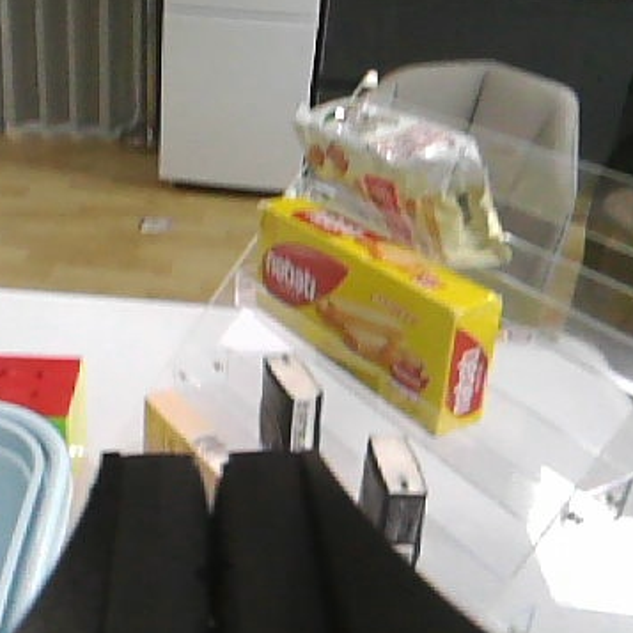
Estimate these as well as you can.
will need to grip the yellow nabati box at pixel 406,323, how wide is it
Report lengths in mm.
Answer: about 88mm
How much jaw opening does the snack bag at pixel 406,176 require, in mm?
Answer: about 76mm
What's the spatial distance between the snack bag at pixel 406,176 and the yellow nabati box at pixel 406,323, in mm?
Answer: about 90mm
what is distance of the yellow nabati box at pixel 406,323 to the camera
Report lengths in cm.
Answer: about 51.9cm
